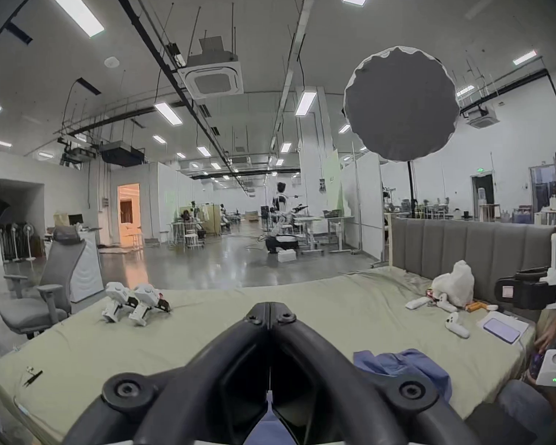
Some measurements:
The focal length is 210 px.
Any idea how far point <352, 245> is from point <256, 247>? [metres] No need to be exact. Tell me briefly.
Estimated: 2.4 m.
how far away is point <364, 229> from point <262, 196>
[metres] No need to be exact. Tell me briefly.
Around 4.5 m, point to point.
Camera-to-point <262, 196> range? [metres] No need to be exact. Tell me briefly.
7.4 m or so.
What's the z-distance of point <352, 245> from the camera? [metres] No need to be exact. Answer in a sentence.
It's roughly 4.2 m from the lens.
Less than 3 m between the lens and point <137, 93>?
No.
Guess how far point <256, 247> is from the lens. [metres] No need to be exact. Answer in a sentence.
The camera is 5.2 m from point <256, 247>.
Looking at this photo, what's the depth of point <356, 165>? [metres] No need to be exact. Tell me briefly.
Around 3.7 m.
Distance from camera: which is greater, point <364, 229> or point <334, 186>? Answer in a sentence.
The more distant is point <334, 186>.
